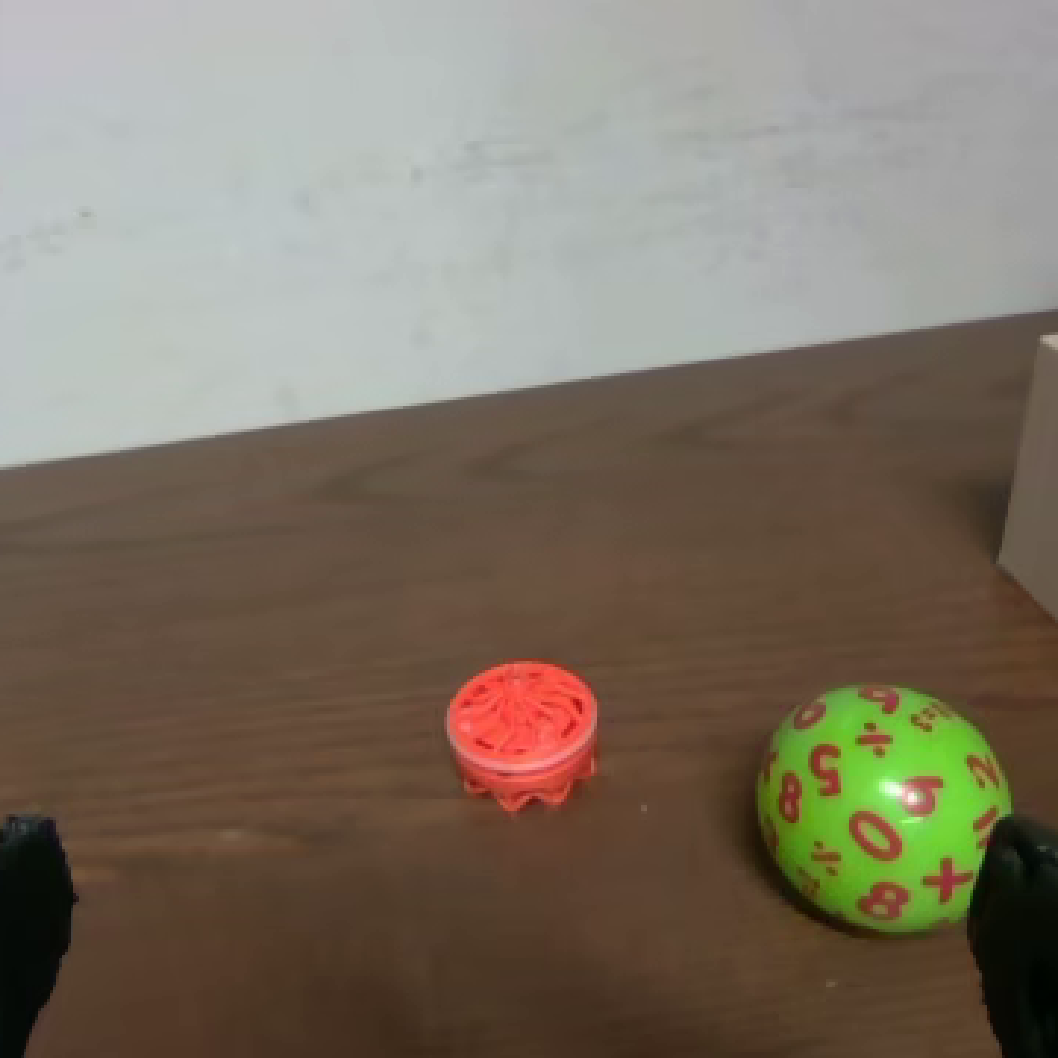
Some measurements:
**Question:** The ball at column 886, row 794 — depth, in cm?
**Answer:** 23.5 centimetres or so.

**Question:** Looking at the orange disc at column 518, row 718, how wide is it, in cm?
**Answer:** 4.9 centimetres wide.

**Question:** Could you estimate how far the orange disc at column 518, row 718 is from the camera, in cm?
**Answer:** Depth: 32.1 centimetres.

